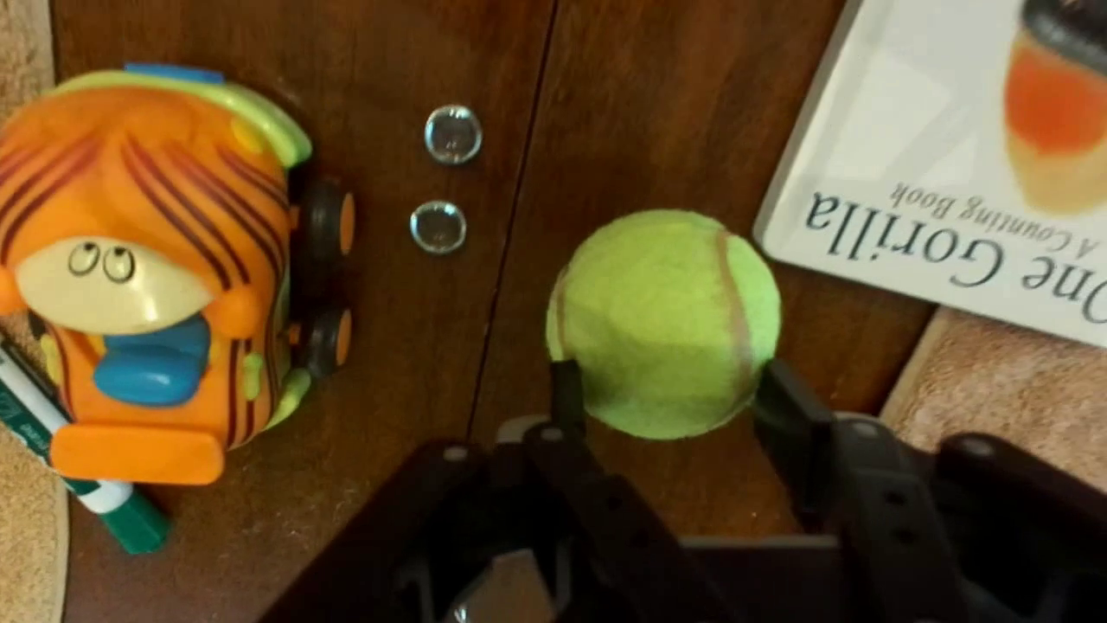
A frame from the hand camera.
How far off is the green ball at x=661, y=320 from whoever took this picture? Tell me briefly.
14.8 cm or so.
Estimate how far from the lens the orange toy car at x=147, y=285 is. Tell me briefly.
About 16.4 cm from the camera.
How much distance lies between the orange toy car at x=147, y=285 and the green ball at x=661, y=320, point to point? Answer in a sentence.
I'd say 13.1 cm.
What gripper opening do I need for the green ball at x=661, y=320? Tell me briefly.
Maybe 5.5 cm.
